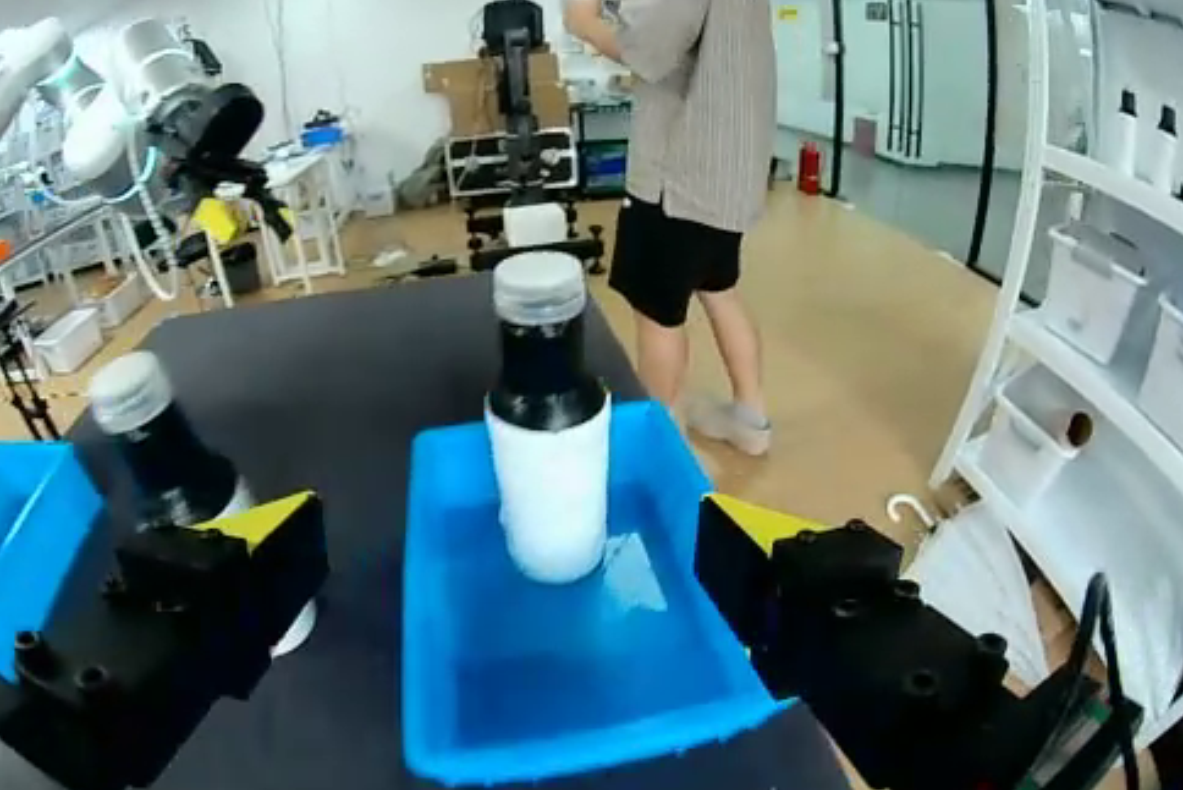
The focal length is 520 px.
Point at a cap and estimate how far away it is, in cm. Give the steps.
Pixel: (538, 287)
Edge pixels: (494, 288), (585, 288)
Span in the image = 585 - 494 = 91 px
Physical span ≈ 3.9 cm
Depth = focal length * physical span / span in the image = 520 * 3.9 / 91 = 22.3 cm
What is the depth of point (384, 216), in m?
3.968
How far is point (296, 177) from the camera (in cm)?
210.0
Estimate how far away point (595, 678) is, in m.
0.233
